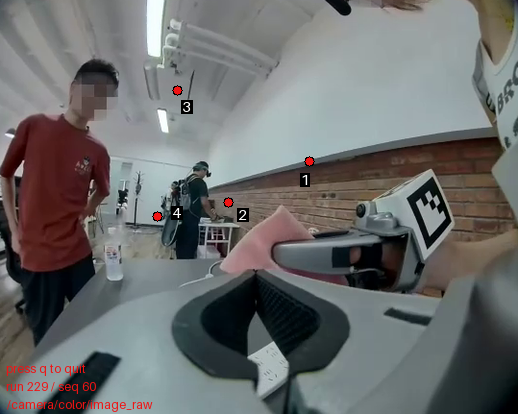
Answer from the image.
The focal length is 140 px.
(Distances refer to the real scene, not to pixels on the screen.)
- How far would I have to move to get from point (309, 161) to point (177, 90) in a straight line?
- It comes to 2.63 m.
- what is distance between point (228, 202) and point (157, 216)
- Approximately 3.22 m.
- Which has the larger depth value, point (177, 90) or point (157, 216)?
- I think point (157, 216).
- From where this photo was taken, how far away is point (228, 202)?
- Around 2.80 m.
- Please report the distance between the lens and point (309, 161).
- Estimated at 0.98 m.
